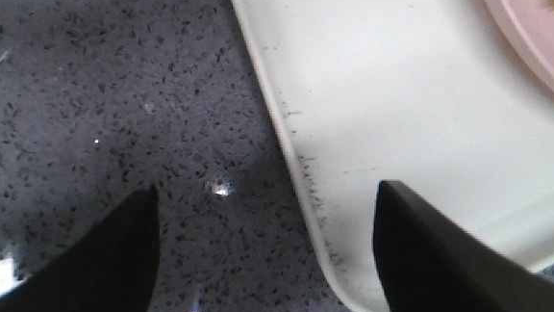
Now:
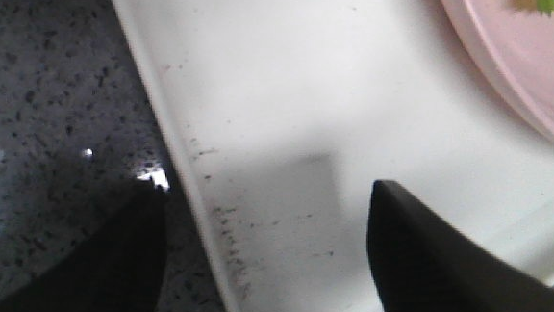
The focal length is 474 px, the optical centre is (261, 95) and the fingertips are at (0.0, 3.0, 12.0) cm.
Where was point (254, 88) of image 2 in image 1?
[330, 66]
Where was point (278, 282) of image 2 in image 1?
[347, 219]
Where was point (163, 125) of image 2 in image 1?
[264, 92]
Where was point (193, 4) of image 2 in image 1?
[285, 2]
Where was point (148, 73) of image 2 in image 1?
[255, 53]
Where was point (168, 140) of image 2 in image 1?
[269, 103]
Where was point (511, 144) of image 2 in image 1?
[552, 122]
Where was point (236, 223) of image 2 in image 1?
[315, 169]
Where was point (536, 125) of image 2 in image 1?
out of view
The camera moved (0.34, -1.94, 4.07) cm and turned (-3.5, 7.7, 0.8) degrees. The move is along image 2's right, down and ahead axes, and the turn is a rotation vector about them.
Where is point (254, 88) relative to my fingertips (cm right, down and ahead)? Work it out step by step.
Match in image 1: (330, 66)
Lens distortion: small
Corrected for the turn = (330, 66) rotated by (3.5, -7.7, -0.8) degrees = (265, 37)
Disparity in y = 37 - 88 = -51 px
Pixels from centre = 37 - 95 = -58 px
Depth = (focal length · move down - pixels from centre · move ahead) / disparity = (474 · (-1.94) - (-58) · 4.07) / (-51) = (-919.56 - (-236.06)) / (-51) = -683.5 / (-51) = 13.4 cm
Right of the camera = (x - centre x) · depth / focal length = (254 - 261) · 13.4 / 474 = -0.2 cm
Down from the camera = (y - centre y) · depth / focal length = (88 - 95) · 13.4 / 474 = -0.2 cm
From the fingertips = (right, down, depth) - fingertips = (-0.2, -0.2, 13.4) - (0.0, 3.0, 12.0) = (-0.2, -3.2, 1.4) cm
Between the fingers? no
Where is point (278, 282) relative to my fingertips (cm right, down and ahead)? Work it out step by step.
Match in image 1: (347, 219)
Lens distortion: small
Corrected for the turn = (347, 219) rotated by (3.5, -7.7, -0.8) degrees = (283, 186)
Disparity in y = 186 - 282 = -96 px
Pixels from centre = 186 - 95 = 91 px
Depth = (focal length · move down - pixels from centre · move ahead) / disparity = (474 · (-1.94) - 91 · 4.07) / (-96) = (-919.56 - 370.37) / (-96) = -1289.93 / (-96) = 13.4 cm
Right of the camera = (x - centre x) · depth / focal length = (278 - 261) · 13.4 / 474 = 0.5 cm
Down from the camera = (y - centre y) · depth / focal length = (282 - 95) · 13.4 / 474 = 5.3 cm
From the fingertips = (right, down, depth) - fingertips = (0.5, 5.3, 13.4) - (0.0, 3.0, 12.0) = (0.5, 2.3, 1.4) cm
Between the fingers? no
